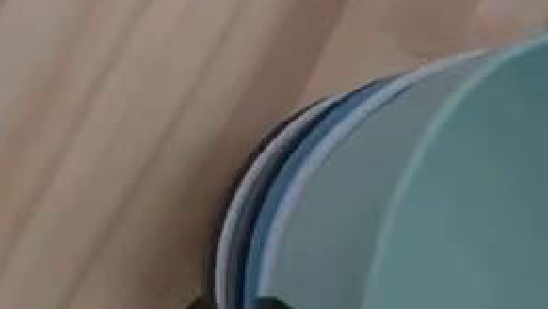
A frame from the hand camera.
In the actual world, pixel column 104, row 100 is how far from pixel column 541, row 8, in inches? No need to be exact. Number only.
10

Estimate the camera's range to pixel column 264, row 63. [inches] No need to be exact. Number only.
13

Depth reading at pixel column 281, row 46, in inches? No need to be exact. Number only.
13

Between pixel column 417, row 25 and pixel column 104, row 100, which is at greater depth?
pixel column 417, row 25

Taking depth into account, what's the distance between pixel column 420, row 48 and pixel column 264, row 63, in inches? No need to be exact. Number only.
4

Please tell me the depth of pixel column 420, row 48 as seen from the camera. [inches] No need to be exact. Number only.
14

